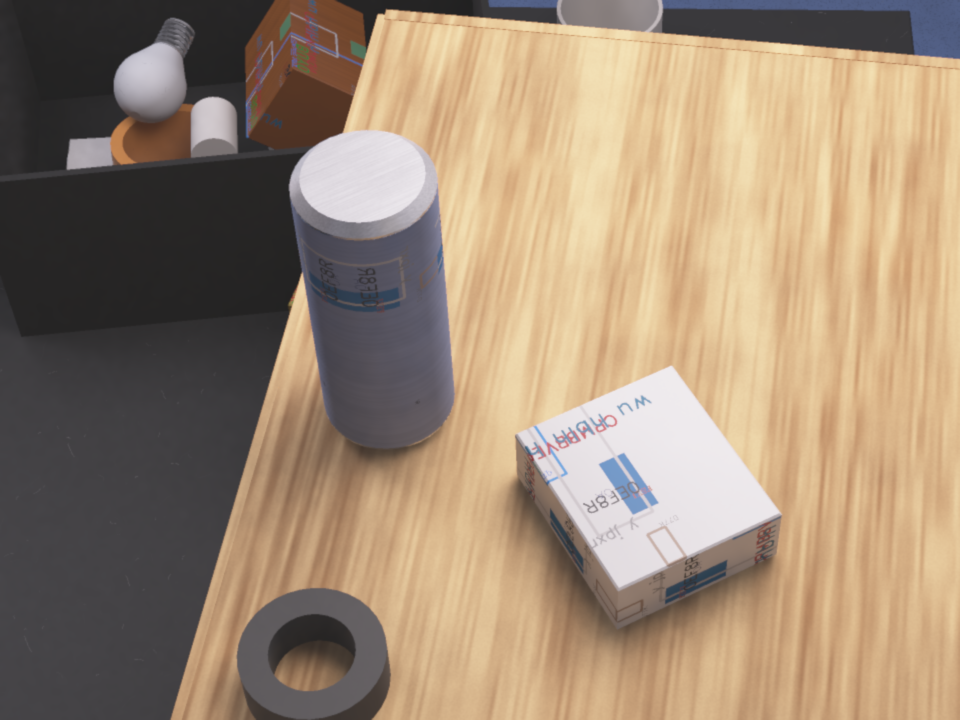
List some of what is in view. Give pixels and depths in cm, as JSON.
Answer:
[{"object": "can", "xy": [375, 286], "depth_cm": 73.6}]

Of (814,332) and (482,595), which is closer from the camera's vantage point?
(482,595)

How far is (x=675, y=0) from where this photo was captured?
3.006 m

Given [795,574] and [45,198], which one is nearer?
[795,574]

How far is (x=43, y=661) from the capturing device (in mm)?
1392

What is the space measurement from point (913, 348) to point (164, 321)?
844mm

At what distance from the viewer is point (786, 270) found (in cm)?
87.0

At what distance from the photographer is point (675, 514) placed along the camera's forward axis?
0.761 metres

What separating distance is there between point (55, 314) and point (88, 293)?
3.5cm

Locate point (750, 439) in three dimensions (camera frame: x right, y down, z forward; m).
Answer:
(0.108, 0.032, 0.816)

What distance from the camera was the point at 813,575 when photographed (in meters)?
0.775

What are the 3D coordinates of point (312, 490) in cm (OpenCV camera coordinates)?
(-6.6, 5.2, 80.9)

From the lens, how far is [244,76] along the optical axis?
1.726 metres

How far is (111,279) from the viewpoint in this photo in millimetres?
1529

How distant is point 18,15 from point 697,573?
1.060m

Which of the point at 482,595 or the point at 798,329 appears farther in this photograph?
the point at 798,329

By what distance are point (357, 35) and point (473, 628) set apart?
87.5cm

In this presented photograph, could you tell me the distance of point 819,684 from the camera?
74.6cm
